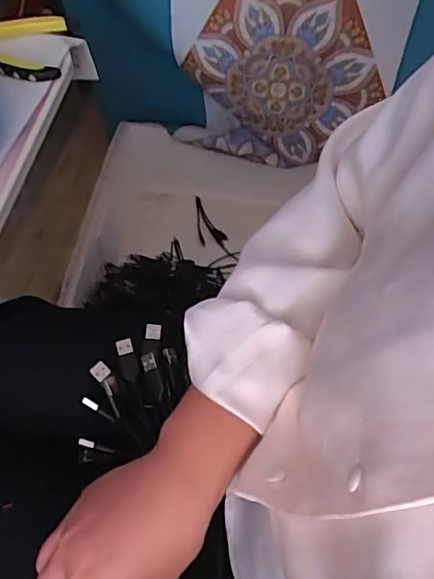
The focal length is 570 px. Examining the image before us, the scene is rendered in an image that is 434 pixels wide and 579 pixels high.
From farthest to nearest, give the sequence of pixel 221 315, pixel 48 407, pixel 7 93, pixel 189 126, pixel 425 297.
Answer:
1. pixel 189 126
2. pixel 7 93
3. pixel 48 407
4. pixel 221 315
5. pixel 425 297

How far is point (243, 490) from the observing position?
0.30 meters

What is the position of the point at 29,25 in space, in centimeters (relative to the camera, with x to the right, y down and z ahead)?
(-18.6, -26.0, 57.8)

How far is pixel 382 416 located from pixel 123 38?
81.3cm

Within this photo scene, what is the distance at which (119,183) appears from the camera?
1083mm

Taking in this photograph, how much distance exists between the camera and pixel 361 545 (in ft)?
0.71

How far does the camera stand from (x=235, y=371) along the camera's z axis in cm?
32.8

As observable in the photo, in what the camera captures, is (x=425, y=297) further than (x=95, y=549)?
No

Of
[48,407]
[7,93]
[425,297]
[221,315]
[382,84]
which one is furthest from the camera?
[382,84]

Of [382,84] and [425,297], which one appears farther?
[382,84]

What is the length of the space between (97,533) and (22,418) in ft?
0.56

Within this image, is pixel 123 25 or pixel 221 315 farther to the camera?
pixel 123 25

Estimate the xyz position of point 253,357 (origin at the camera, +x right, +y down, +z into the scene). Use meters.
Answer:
(0.021, 0.039, 0.327)

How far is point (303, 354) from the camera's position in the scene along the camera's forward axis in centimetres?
33.2

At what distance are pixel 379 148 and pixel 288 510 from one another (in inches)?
7.69

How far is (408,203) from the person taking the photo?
275 millimetres

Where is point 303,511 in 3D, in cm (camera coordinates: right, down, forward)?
(4.0, 10.2, 25.8)

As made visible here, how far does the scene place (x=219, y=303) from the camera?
35.9 centimetres

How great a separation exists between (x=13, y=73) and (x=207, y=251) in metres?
0.55

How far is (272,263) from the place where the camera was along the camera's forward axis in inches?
13.90

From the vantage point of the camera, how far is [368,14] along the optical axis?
774 millimetres

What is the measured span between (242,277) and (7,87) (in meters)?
0.34

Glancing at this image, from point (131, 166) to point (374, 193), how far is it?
2.673 ft
